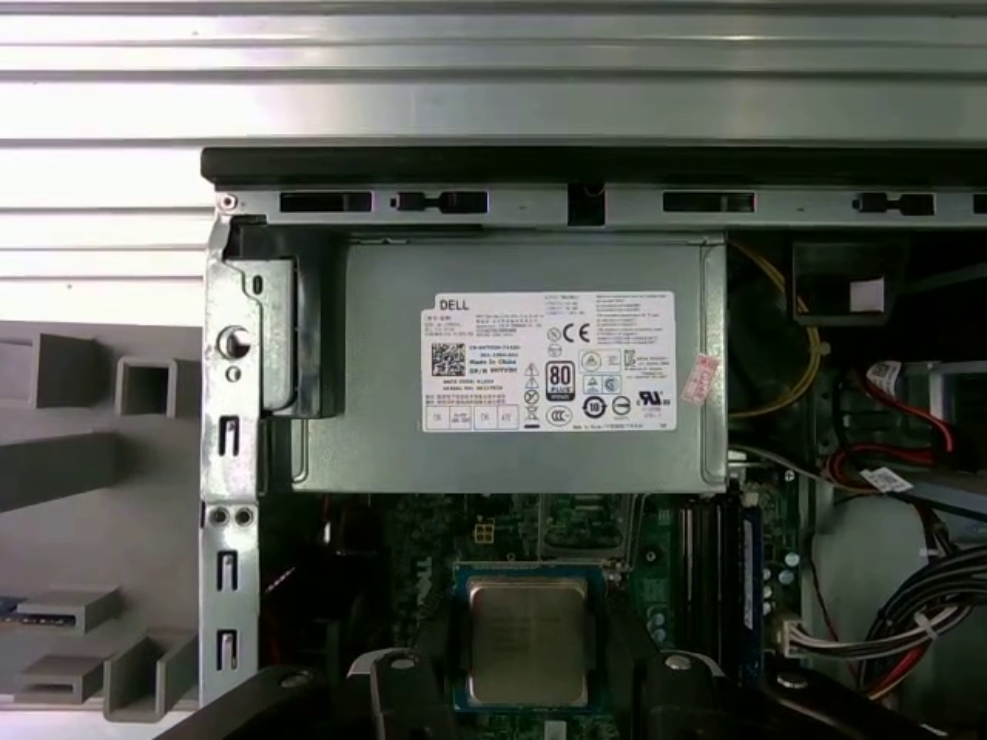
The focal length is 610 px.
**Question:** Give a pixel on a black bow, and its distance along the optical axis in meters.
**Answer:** black bow not visible

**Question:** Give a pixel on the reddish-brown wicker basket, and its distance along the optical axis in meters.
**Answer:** reddish-brown wicker basket not visible

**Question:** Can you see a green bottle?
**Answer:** no

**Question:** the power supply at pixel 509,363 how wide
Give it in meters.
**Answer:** 0.077 meters

